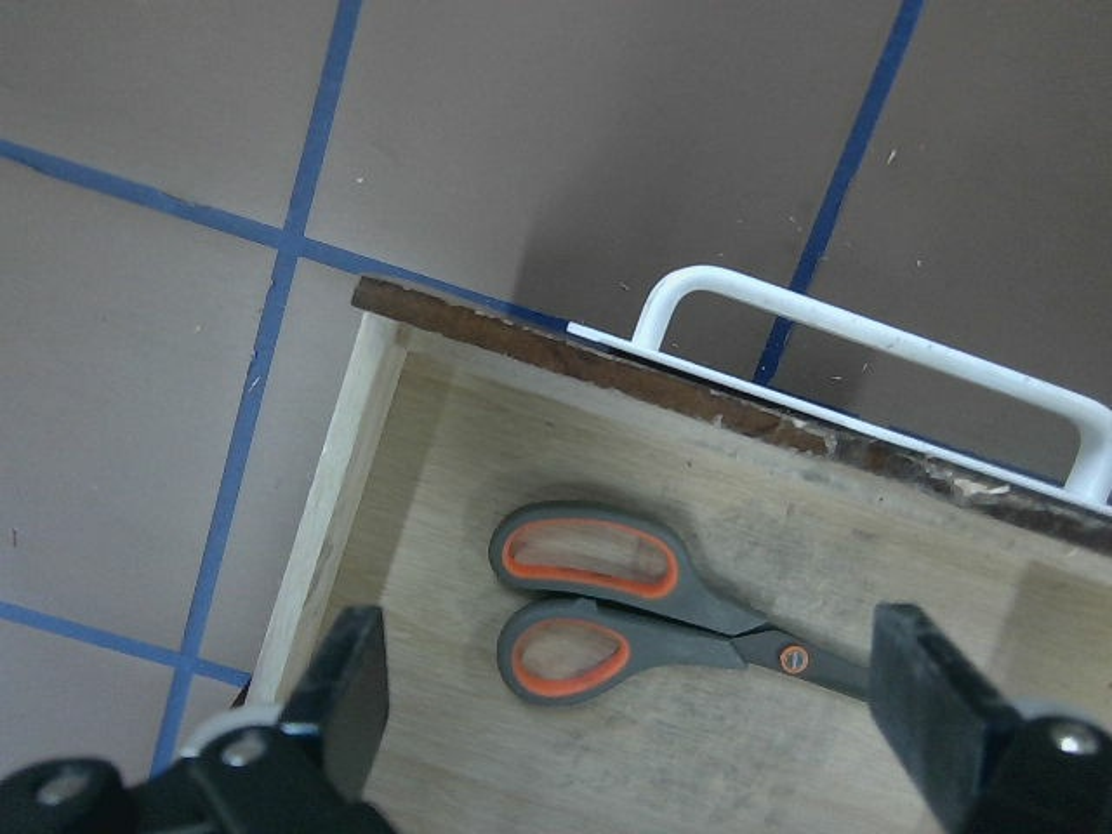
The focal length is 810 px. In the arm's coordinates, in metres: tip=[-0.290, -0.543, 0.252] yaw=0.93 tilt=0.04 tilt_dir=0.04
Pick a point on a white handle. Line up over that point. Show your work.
White handle: pixel (1010, 386)
Spot straight below the gripper: (599, 429)
Gap right in the image ≈ 0.132 m
Gap up in the image ≈ 0.021 m
Image right, in the arm's axes = (cos(yaw), sin(yaw)) = (cos(0.93), sin(0.93)) = (0.598, 0.802)
Image up, in the arm's axes = (-sin(yaw), cos(yaw)) = (-0.802, 0.598)
Move = gap right × image right + gap up × image up = 0.132 × (0.598, 0.802) + 0.021 × (-0.802, 0.598) = (0.062, 0.118) m
Goal = tip + move = (-0.290, -0.543) + (0.062, 0.118) = (-0.228, -0.425) m
Distance to move = √(0.062² + 0.118²) = 0.133 m
Lined up before the move (within 0.02 m)? 0.133 ≥ 0.02, so no
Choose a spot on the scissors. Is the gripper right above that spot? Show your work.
Scissors: pixel (574, 647)
Spot straight below the gripper: (599, 429)
Gap right in the image ≈ -0.011 m
Gap up in the image ≈ -0.082 m
Image right, in the arm's axes = (cos(yaw), sin(yaw)) = (cos(0.93), sin(0.93)) = (0.598, 0.802)
Image up, in the arm's axes = (-sin(yaw), cos(yaw)) = (-0.802, 0.598)
Move = gap right × image right + gap up × image up = -0.011 × (0.598, 0.802) + (-0.082) × (-0.802, 0.598) = (0.059, -0.058) m
Goal = tip + move = (-0.290, -0.543) + (0.059, -0.058) = (-0.231, -0.601) m
Distance to move = √(0.059² + (-0.058)²) = 0.083 m
Lined up (within 0.02 m)? 0.083 ≥ 0.02, so no
